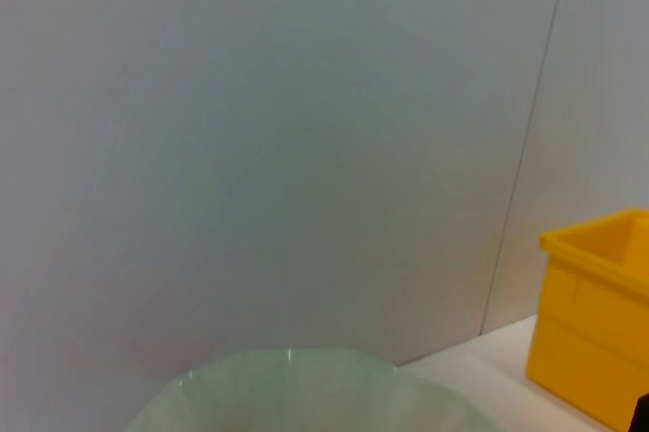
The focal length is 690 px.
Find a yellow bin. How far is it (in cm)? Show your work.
Pixel: (598, 303)
Edges: (587, 222), (587, 415)
Size in pixels = 415 − 222 = 193 px
True size ≈ 13.9 cm
Depth = focal length × true size ÷ size in pixels = 690 × 13.9 ÷ 193 = 49.7 cm
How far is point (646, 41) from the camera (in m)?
0.593
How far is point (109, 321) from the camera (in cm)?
36.1
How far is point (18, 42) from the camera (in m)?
0.288
